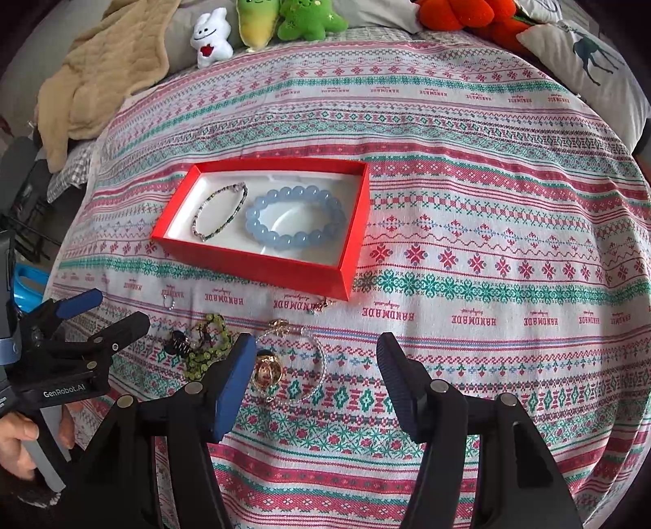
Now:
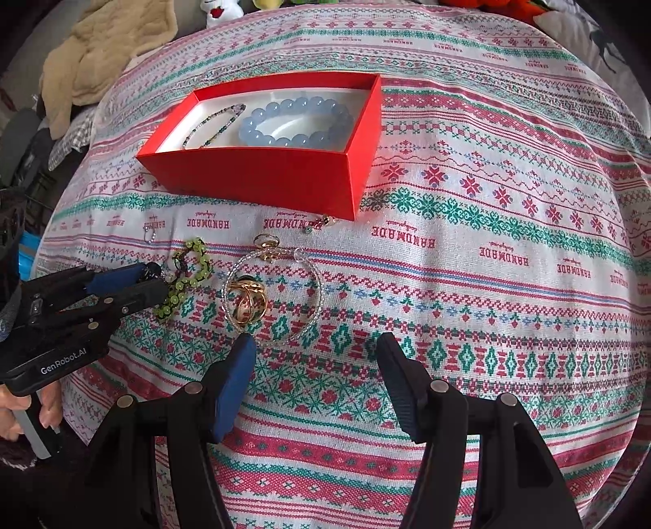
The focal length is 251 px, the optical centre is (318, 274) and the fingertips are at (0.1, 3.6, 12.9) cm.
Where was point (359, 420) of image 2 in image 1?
[356, 453]
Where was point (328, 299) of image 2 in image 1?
[330, 367]
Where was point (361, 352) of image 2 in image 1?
[356, 405]
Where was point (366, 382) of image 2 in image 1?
[361, 427]
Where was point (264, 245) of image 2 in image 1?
[275, 323]
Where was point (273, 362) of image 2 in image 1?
[291, 416]
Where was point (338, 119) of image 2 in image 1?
[332, 216]
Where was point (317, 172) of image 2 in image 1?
[316, 275]
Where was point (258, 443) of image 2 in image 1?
[284, 473]
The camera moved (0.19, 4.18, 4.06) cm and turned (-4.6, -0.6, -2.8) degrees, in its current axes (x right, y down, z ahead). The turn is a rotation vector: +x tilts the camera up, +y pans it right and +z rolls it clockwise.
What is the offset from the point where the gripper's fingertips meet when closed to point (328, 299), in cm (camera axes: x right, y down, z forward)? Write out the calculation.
Same point in image 1: (330, 367)
Lens distortion: too large to triangulate
Depth by eye ≈ 14.8 cm
Right of the camera = (x - centre x) · depth / focal length = (328 - 318) · 14.8 / 251 = 0.6 cm
Down from the camera = (y - centre y) · depth / focal length = (299 - 274) · 14.8 / 251 = 1.5 cm
Offset = (right, down, depth) - fingertips = (0.6, 1.5, 14.8) - (0.1, 3.6, 12.9) = (0.5, -2.1, 1.9) cm
Between the fingers? no
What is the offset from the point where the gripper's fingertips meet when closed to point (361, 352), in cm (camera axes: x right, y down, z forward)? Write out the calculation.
Same point in image 1: (356, 405)
Lens distortion: too large to triangulate
Depth by eye ≈ 13.1 cm
Right of the camera = (x - centre x) · depth / focal length = (361 - 318) · 13.1 / 251 = 2.2 cm
Down from the camera = (y - centre y) · depth / focal length = (352 - 274) · 13.1 / 251 = 4.1 cm
Offset = (right, down, depth) - fingertips = (2.2, 4.1, 13.1) - (0.1, 3.6, 12.9) = (2.1, 0.5, 0.2) cm
Between the fingers? maybe
